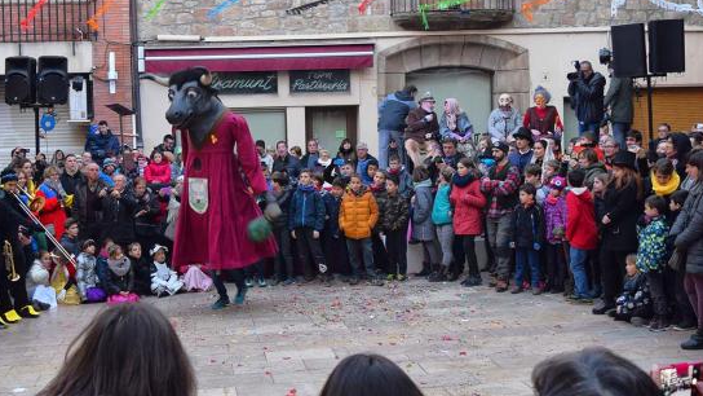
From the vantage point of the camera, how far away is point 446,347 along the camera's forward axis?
411 inches

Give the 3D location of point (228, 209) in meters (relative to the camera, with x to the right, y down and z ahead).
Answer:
(-1.30, 0.12, 12.55)

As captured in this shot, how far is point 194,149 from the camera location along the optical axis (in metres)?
12.7

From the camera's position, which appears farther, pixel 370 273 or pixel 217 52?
pixel 217 52

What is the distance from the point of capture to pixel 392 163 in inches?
655

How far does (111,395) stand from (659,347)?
7.83 meters

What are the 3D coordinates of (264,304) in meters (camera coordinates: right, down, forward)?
(-0.98, 1.20, 13.42)

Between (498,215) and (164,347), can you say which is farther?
(498,215)

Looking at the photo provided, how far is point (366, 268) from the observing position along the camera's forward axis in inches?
636

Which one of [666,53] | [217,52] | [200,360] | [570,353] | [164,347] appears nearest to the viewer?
[570,353]

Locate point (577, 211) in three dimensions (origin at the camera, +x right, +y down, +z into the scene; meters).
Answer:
(2.41, 0.14, 13.09)

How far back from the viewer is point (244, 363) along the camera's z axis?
32.1 ft

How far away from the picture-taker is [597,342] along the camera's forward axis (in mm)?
10785

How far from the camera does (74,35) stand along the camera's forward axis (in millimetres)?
23600

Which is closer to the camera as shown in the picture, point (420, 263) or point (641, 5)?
point (420, 263)

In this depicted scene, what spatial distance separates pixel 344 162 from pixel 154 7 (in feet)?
26.0

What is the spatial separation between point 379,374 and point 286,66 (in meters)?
20.6

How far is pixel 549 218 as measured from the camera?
13.9 metres

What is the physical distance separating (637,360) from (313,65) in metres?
14.7

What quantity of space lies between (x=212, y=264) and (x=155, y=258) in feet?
10.4

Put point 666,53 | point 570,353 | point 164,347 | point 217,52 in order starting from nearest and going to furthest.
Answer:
1. point 570,353
2. point 164,347
3. point 666,53
4. point 217,52

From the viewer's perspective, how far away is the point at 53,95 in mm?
16048

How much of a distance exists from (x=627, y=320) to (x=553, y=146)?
5.81 m
